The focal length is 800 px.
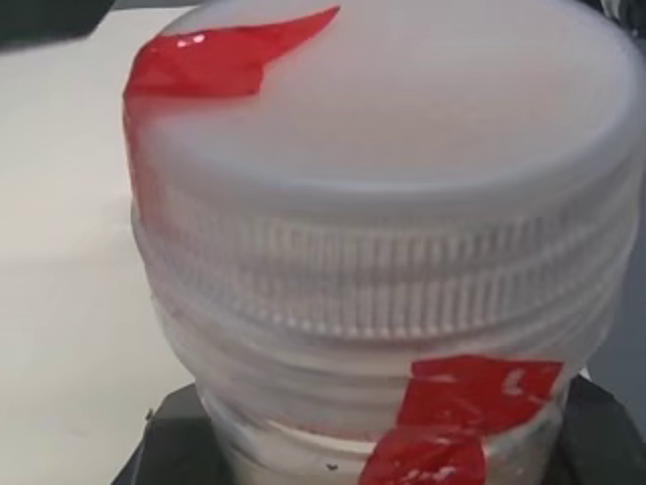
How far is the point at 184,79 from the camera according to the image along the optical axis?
0.194 feet

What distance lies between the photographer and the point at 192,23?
2.60 inches

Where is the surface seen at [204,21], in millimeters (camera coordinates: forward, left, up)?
(66, 10, 18)

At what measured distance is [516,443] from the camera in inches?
2.34

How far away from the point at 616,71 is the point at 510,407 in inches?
1.03

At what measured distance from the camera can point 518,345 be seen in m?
0.06

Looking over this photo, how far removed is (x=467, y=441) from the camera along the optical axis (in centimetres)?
5.7

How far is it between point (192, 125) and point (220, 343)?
1.5 cm

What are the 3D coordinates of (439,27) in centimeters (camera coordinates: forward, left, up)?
(6.6, -0.9, 1.7)

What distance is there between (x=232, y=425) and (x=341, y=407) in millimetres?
11

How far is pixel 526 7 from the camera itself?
0.224 ft

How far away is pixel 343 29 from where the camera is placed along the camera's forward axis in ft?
0.22

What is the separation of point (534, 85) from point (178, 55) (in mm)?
27

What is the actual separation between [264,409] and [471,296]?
0.02m

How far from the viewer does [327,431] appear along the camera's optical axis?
0.187 feet

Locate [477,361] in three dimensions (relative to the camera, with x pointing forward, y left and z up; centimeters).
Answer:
(5.4, -1.0, -0.8)

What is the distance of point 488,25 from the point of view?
0.07 m
